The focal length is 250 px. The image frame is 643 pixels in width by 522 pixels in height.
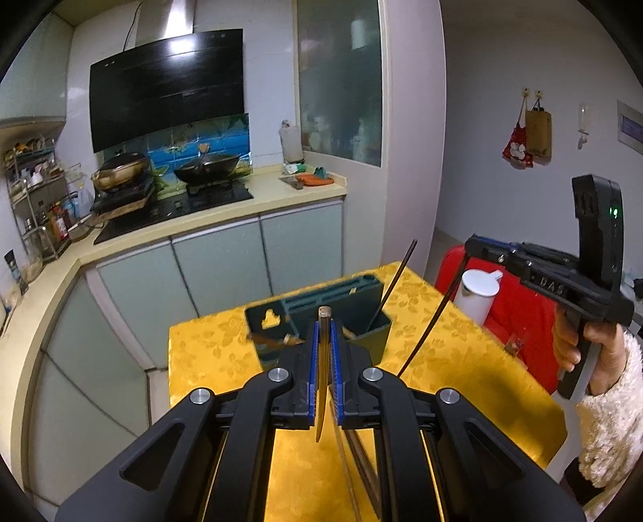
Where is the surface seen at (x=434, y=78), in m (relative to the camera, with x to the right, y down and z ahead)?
(0.432, -0.713, 0.660)

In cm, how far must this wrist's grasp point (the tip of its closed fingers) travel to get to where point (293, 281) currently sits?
107.0

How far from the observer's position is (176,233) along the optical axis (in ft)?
2.68

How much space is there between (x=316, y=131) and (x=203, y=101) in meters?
0.62

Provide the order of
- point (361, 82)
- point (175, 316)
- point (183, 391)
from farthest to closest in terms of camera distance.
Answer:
point (175, 316)
point (361, 82)
point (183, 391)

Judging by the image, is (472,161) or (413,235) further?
(472,161)

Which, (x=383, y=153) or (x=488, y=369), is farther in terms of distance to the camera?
(x=383, y=153)

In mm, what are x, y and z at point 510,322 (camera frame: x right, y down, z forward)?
(736, 214, 732)

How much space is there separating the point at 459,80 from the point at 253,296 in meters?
2.35

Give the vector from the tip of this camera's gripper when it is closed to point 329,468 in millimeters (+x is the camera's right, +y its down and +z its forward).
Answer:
(14, 259, 142)

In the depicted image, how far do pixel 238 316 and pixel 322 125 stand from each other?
1.01 m

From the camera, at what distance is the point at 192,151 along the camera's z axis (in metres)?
1.13

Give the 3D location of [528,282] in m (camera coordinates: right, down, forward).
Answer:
(0.157, 0.012, 0.138)

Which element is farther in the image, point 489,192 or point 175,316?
point 489,192

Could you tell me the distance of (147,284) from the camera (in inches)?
32.89

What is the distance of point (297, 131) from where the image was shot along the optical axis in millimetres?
1253

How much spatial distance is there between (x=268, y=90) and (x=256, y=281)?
1.08 meters

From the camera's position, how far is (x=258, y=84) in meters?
1.09

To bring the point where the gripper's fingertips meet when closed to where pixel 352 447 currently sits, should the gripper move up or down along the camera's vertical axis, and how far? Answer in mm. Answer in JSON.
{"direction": "down", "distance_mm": 236}

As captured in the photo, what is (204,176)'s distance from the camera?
913mm

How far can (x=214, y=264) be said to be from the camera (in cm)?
95.2

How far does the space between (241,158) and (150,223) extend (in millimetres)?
700

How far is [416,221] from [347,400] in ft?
3.32

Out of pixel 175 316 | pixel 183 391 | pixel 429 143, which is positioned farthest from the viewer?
pixel 175 316

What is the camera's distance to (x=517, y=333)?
58.9 centimetres

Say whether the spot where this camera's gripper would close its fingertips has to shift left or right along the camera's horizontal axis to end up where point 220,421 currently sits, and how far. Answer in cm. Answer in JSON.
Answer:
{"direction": "left", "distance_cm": 3.2}

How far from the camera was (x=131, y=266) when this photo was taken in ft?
2.52
